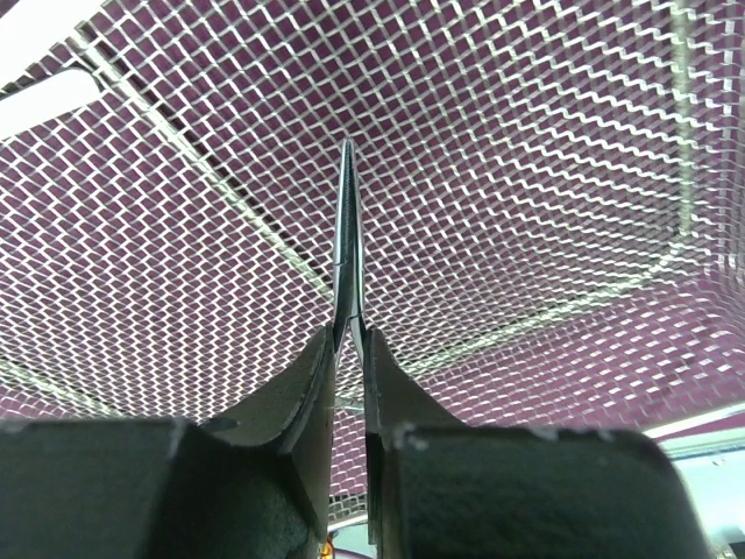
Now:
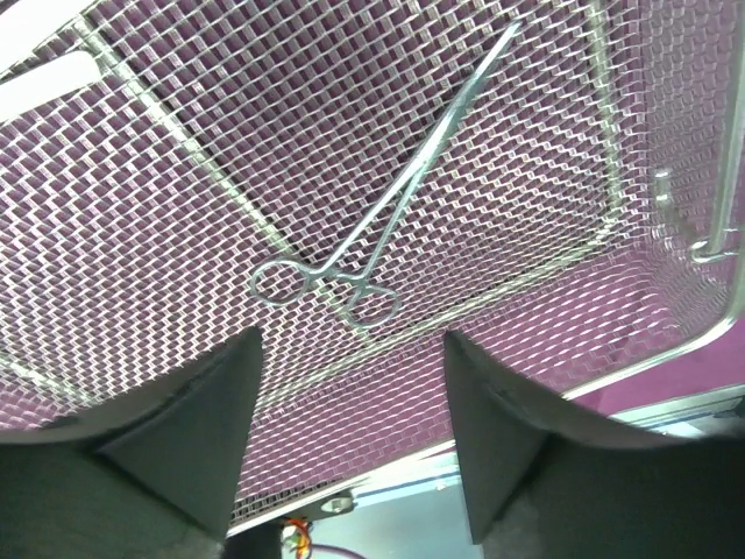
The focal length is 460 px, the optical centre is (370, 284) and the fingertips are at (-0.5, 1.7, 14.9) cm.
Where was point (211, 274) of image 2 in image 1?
[226, 297]
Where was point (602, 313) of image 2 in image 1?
[662, 349]
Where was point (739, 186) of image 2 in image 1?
out of view
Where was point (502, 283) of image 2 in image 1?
[546, 310]
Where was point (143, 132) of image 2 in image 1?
[152, 151]
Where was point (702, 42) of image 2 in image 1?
out of view
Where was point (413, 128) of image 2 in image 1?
[450, 147]
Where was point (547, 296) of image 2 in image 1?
[598, 325]
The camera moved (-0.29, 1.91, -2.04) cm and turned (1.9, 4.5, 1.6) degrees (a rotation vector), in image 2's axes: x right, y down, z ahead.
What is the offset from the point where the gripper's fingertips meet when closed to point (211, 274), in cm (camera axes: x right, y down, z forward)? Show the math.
Match in image 1: (226, 297)
Lens distortion: small
With the camera's turn undone = (226, 297) rotated by (-1.9, -4.5, -1.6) degrees = (186, 318)
Parallax in y = 318 - 274 = 44 px
Pixels from centre = 318 - 284 = 34 px
Depth = (focal length · move down - pixels from centre · move ahead) / parallax = (460 · 1.91 - 34 · (-2.04)) / 44 = (878.6 - (-69.36)) / 44 = 947.96 / 44 = 21.5 cm
Right of the camera = (x - centre x) · depth / focal length = (211 - 370) · 21.5 / 460 = -7.4 cm
Down from the camera = (y - centre y) · depth / focal length = (274 - 284) · 21.5 / 460 = -0.5 cm
From the fingertips = (right, down, depth) - fingertips = (-7.4, -0.5, 21.5) - (-0.5, 1.7, 14.9) = (-6.9, -2.2, 6.6) cm
Between the fingers? no
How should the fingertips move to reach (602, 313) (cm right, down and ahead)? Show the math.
Match in image 1: (662, 349)
Lens distortion: small
With the camera's turn undone = (662, 349) rotated by (-1.9, -4.5, -1.6) degrees = (617, 354)
Parallax in y = 354 - 313 = 41 px
Pixels from centre = 354 - 284 = 70 px
Depth = (focal length · move down - pixels from centre · move ahead) / parallax = (460 · 1.91 - 70 · (-2.04)) / 41 = (878.6 - (-142.8)) / 41 = 1021.4 / 41 = 24.9 cm
Right of the camera = (x - centre x) · depth / focal length = (602 - 370) · 24.9 / 460 = 12.6 cm
Down from the camera = (y - centre y) · depth / focal length = (313 - 284) · 24.9 / 460 = 1.6 cm
From the fingertips = (right, down, depth) - fingertips = (12.6, 1.6, 24.9) - (-0.5, 1.7, 14.9) = (13.1, -0.1, 10.0) cm
Between the fingers? no
